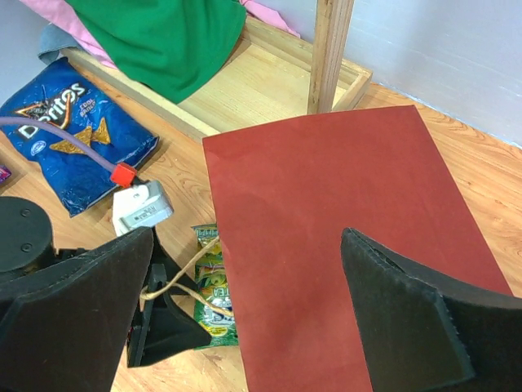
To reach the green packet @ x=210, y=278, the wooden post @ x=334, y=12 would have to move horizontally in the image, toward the left.
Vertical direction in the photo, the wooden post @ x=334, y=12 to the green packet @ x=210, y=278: down.
